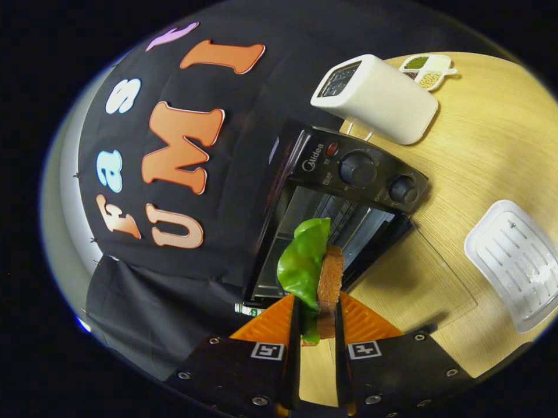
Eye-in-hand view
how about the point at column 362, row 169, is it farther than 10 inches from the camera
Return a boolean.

false

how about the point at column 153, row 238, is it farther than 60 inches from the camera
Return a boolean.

false

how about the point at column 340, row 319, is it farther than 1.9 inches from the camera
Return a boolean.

true

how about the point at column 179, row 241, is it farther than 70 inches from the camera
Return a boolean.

false

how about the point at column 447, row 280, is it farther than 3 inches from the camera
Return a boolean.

true

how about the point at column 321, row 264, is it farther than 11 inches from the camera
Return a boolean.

false

